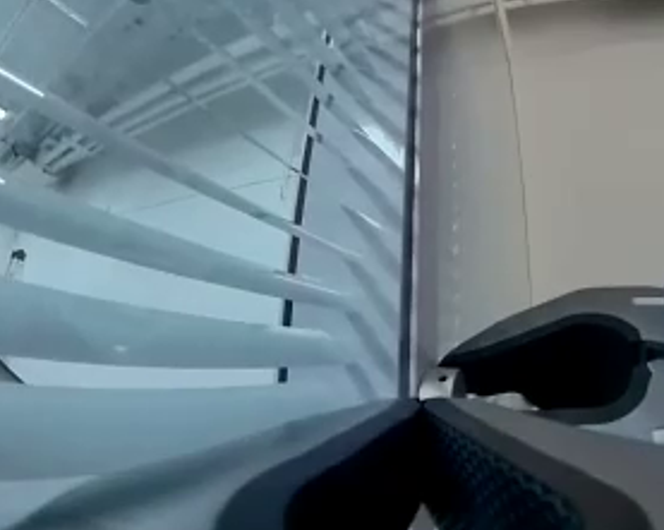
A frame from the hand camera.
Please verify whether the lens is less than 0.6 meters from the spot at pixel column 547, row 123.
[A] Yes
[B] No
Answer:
B
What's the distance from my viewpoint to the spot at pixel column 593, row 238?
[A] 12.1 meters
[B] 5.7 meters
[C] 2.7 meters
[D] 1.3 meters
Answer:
D
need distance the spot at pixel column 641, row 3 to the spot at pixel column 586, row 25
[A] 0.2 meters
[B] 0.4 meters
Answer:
B
